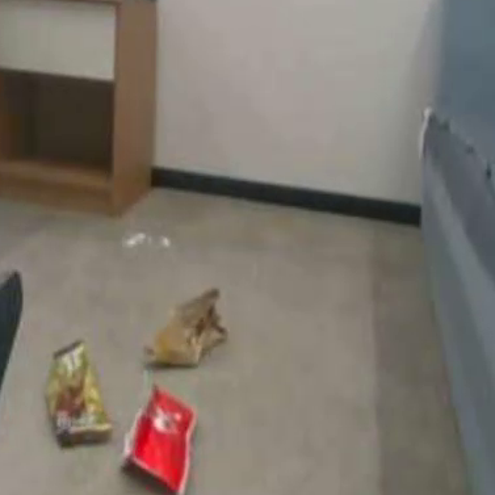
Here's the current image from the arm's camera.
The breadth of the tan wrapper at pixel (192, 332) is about 8.6 centimeters.
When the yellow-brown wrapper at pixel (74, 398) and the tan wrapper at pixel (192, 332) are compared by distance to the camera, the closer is the yellow-brown wrapper.
